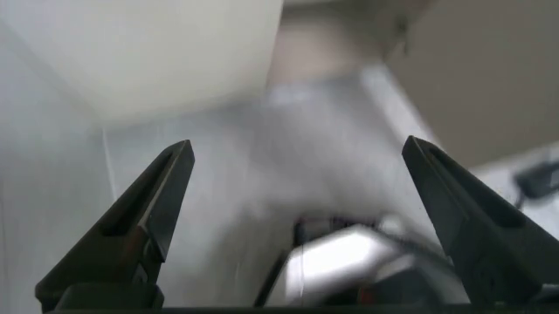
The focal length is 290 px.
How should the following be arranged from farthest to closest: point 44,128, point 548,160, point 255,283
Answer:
point 548,160 > point 255,283 > point 44,128

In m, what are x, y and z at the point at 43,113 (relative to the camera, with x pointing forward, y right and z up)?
(0.484, -0.403, 0.081)

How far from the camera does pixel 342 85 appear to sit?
3.078 ft

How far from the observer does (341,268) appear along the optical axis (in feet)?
1.743

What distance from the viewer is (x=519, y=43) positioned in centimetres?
53.0

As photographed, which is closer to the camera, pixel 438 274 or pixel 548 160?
pixel 438 274

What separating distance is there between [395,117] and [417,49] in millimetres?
266

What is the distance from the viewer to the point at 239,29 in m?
0.510

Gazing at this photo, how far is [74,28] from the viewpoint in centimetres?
38.3

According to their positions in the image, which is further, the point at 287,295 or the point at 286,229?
the point at 286,229

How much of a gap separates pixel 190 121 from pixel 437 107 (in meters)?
0.667

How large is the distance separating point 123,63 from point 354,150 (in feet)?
2.154

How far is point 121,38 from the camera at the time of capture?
0.433 meters

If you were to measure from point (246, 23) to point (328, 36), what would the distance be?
399mm

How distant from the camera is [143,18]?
0.412 metres

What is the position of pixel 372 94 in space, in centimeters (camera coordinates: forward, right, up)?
(95.0, 31.5, 22.3)

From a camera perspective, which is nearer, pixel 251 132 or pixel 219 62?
pixel 219 62

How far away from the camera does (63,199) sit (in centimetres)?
51.0

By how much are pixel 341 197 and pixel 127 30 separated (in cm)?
65.7

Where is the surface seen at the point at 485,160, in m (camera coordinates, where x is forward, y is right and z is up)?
(0.682, 0.501, 0.000)

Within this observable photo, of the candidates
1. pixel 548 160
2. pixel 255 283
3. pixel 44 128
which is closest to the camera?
pixel 44 128

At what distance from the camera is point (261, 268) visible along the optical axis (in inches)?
29.51

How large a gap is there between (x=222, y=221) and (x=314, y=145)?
349mm
